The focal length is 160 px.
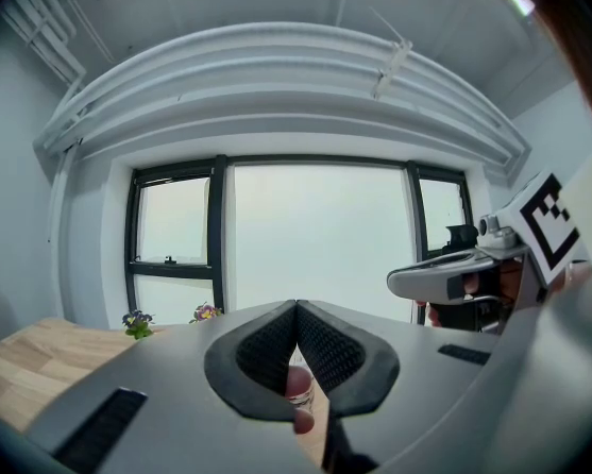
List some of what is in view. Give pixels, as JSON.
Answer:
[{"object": "cup", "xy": [305, 396]}]

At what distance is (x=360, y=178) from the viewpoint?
1256mm

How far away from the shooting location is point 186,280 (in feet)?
3.65

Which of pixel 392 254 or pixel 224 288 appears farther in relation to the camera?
pixel 392 254

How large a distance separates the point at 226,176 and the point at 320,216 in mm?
799

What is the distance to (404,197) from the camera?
4.210ft

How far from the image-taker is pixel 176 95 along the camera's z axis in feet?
2.01

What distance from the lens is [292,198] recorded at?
1.21 meters

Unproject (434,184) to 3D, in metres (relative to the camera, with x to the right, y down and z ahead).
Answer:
(1.407, -0.509, 1.288)

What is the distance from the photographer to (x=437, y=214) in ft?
4.24

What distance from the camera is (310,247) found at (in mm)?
1209

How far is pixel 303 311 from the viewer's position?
0.10 metres

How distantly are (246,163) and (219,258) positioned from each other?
770 millimetres

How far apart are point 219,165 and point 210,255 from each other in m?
0.69

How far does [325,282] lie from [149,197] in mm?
1698

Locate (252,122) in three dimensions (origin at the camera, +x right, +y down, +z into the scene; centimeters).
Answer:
(-28.2, -74.0, 87.4)
